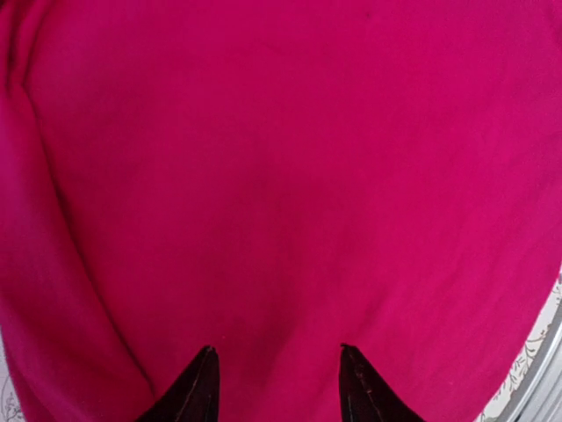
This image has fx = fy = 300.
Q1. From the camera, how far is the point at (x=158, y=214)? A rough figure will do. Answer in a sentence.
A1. In camera coordinates, the point at (x=158, y=214) has a depth of 12 centimetres.

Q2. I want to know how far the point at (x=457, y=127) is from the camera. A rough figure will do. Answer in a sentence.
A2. Measured from the camera, the point at (x=457, y=127) is 13 centimetres away.

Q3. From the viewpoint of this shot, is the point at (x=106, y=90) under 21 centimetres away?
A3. yes

